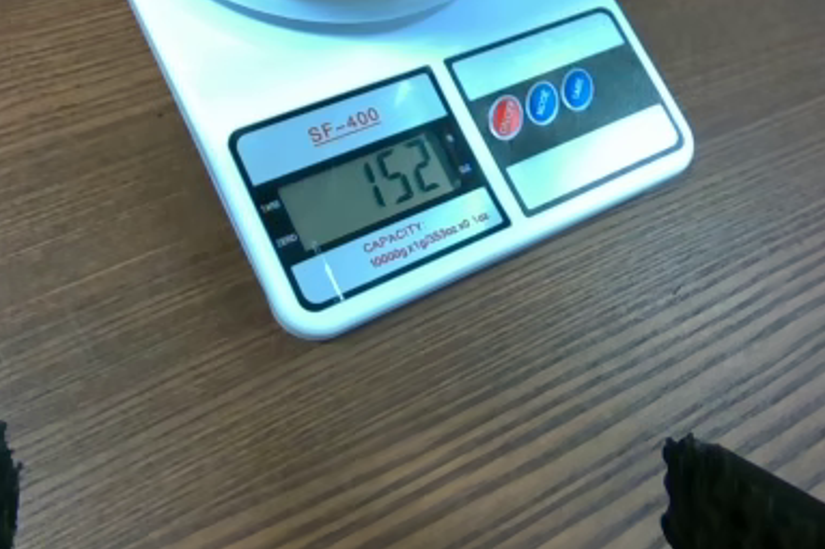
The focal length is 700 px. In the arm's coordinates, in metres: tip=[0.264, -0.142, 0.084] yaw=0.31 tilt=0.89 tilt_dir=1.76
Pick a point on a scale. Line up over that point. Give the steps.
Scale: pixel (429, 110)
Where the gripper would land: (299, 505)
Gap right in the image ≈ 0.033 m
Gap up in the image ≈ 0.111 m
Image right, in the arm's axes = (cos(yaw), sin(yaw)) = (cos(0.31), sin(0.31)) = (0.952, 0.305)
Image up, in the arm's axes = (-sin(yaw), cos(yaw)) = (-0.305, 0.952)
Move = gap right × image right + gap up × image up = 0.033 × (0.952, 0.305) + 0.111 × (-0.305, 0.952) = (-0.002, 0.116) m
New position = tip + move = (0.264, -0.142) + (-0.002, 0.116) = (0.262, -0.026) m
Distance to move = √((-0.002)² + 0.116²) = 0.116 m
Already lined up (within 0.02 m)? 0.116 ≥ 0.02, so no
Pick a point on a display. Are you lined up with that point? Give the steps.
Display: pixel (382, 184)
Where the gripper would land: (299, 505)
Gap right in the image ≈ 0.018 m
Gap up in the image ≈ 0.087 m
Image right, in the arm's axes = (cos(yaw), sin(yaw)) = (cos(0.31), sin(0.31)) = (0.952, 0.305)
Image up, in the arm's axes = (-sin(yaw), cos(yaw)) = (-0.305, 0.952)
Move = gap right × image right + gap up × image up = 0.018 × (0.952, 0.305) + 0.087 × (-0.305, 0.952) = (-0.009, 0.088) m
New position = tip + move = (0.264, -0.142) + (-0.009, 0.088) = (0.255, -0.054) m
Distance to move = √((-0.009)² + 0.088²) = 0.088 m
Lined up (within 0.02 m)? 0.088 ≥ 0.02, so no
